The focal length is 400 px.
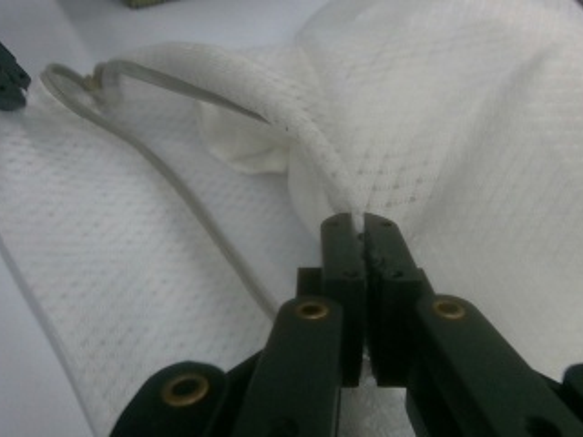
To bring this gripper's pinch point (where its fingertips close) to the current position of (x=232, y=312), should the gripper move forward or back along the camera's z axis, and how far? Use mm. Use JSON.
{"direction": "forward", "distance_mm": 93}

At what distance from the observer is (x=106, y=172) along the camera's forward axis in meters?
0.230

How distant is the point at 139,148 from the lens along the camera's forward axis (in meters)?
0.236

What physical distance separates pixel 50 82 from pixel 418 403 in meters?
0.269

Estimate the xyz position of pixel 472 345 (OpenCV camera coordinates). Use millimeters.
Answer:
(28, 19, 59)

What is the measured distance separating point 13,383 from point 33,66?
0.191 meters

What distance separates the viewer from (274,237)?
22.1 centimetres

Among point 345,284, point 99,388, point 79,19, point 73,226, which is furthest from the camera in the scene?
point 79,19

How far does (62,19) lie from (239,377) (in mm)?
312

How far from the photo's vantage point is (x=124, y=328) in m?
0.193

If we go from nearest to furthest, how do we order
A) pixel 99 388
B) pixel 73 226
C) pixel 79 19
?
pixel 99 388
pixel 73 226
pixel 79 19

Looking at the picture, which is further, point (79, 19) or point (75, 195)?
point (79, 19)

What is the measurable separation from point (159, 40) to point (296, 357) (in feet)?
0.955

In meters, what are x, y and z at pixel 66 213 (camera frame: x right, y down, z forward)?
(-0.117, -0.002, 0.214)

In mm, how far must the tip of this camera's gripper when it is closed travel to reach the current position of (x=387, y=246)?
22

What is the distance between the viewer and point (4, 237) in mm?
202

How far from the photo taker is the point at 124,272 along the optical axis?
0.674 ft

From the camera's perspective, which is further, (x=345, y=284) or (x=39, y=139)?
(x=39, y=139)

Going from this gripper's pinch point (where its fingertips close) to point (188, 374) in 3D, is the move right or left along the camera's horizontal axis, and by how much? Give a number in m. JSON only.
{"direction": "left", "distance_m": 0.032}

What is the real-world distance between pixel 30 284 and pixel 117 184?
0.066m

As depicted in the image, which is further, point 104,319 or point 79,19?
point 79,19

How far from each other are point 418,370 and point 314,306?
0.022m

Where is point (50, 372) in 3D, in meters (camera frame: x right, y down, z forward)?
(-0.106, 0.068, 0.181)

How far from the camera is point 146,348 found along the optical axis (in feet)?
0.625

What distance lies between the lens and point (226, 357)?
194 mm

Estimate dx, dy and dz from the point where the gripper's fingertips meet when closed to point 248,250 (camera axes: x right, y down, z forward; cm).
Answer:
(-3.9, 1.1, 10.6)

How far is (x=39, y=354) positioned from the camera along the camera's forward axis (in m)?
0.184
